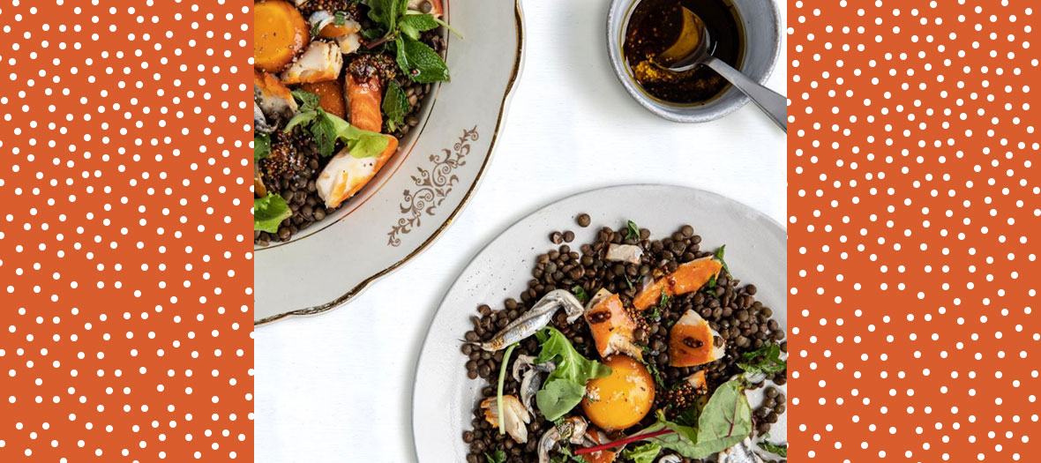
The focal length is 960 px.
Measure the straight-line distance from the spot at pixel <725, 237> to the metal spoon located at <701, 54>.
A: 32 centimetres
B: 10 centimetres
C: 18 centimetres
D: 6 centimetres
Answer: B: 10 centimetres
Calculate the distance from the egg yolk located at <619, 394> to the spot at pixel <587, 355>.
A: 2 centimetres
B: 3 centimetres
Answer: B: 3 centimetres
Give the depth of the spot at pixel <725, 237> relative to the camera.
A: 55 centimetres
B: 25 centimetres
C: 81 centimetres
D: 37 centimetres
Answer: A: 55 centimetres
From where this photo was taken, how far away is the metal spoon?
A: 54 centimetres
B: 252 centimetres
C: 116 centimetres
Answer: A: 54 centimetres
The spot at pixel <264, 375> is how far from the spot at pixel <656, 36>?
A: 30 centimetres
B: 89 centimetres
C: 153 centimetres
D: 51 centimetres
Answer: A: 30 centimetres
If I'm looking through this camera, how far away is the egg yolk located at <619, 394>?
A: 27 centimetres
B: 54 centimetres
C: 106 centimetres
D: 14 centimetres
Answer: B: 54 centimetres
